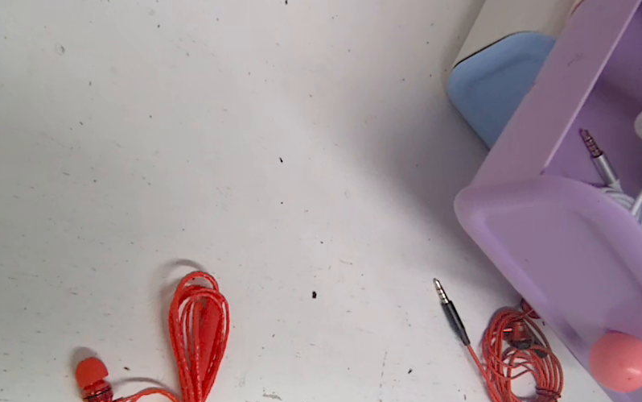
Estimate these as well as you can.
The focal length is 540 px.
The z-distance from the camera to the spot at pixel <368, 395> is 28.3 centimeters.
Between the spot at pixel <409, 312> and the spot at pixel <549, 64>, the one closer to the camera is the spot at pixel <549, 64>.
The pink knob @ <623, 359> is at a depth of 23.5 centimeters.
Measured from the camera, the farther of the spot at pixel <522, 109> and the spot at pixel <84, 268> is the spot at pixel <522, 109>.
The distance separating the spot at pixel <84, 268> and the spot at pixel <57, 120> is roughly 5.8 centimeters.
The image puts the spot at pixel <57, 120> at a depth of 21.9 centimeters.
